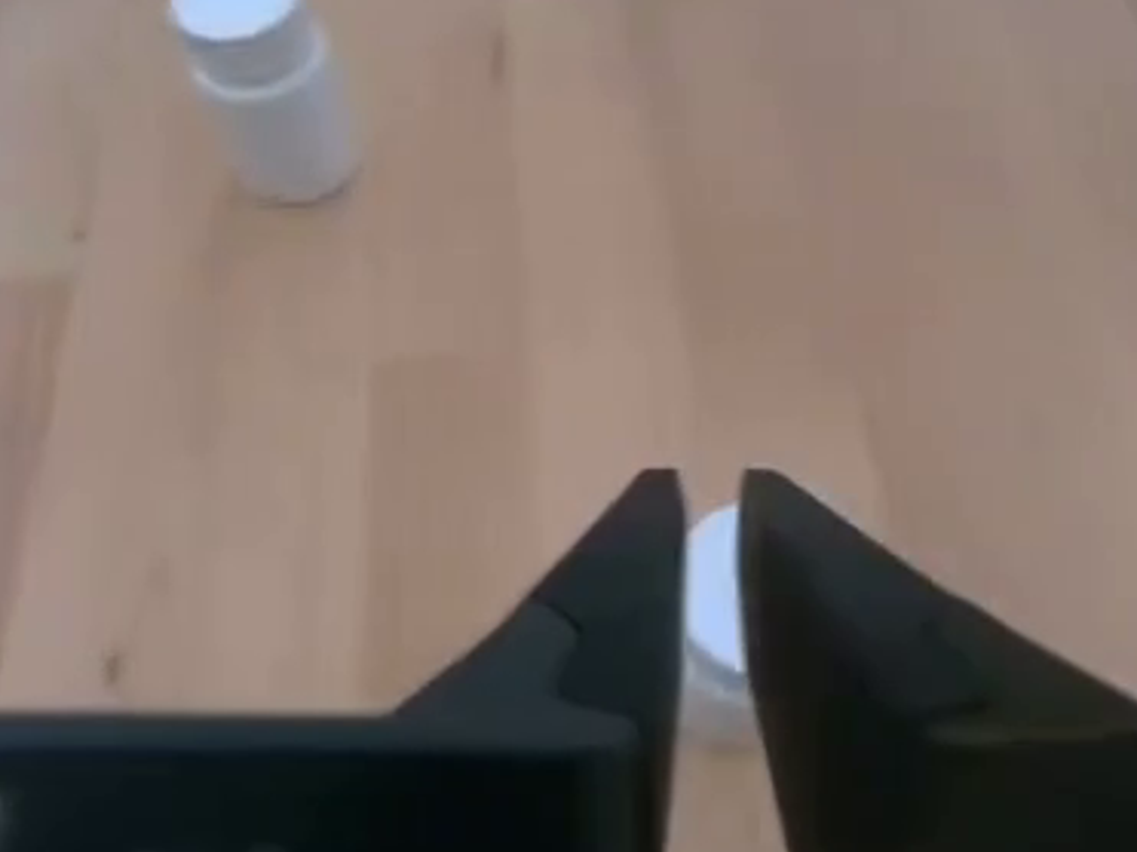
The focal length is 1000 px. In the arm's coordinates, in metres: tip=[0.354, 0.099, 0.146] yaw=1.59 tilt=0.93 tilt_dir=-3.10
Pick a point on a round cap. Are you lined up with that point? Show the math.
Round cap: at (240, 22)
Spot straight below the gripper: (670, 782)
Gap right in the image ≈ -0.114 m
Gap up in the image ≈ 0.178 m
Image right, in the arm's axes = (cos(yaw), sin(yaw)) = (cos(1.59), sin(1.59)) = (-0.019, 1.000)
Image up, in the arm's axes = (-sin(yaw), cos(yaw)) = (-1.000, -0.019)
Move = gap right × image right + gap up × image up = -0.114 × (-0.019, 1.000) + 0.178 × (-1.000, -0.019) = (-0.176, -0.117) m
Goal = tip + move = (0.354, 0.099) + (-0.176, -0.117) = (0.178, -0.018) m
Distance to move = √((-0.176)² + (-0.117)²) = 0.211 m
Lined up (within 0.02 m)? 0.211 ≥ 0.02, so no
